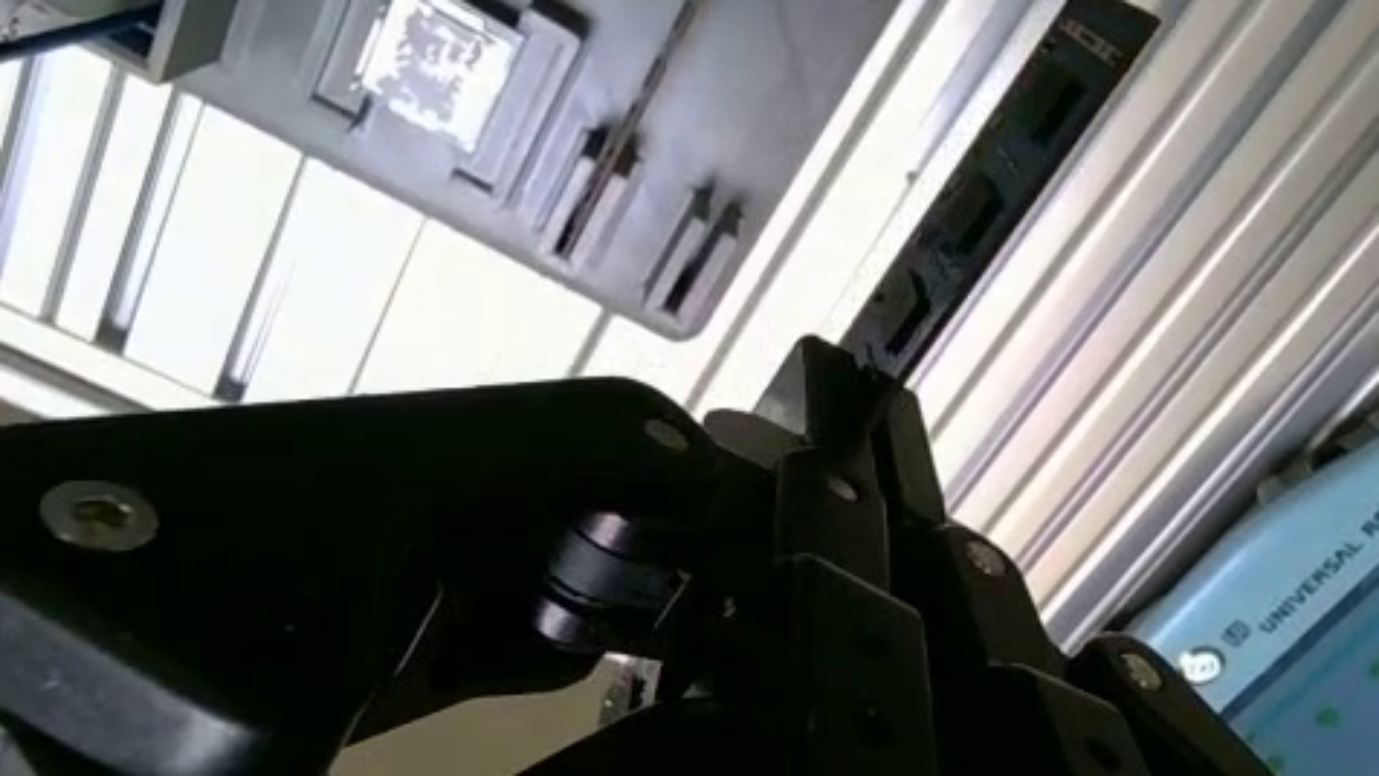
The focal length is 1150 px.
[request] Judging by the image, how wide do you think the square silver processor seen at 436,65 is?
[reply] I'd estimate 3.7 cm.
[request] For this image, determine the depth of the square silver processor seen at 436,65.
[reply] About 31.8 cm.
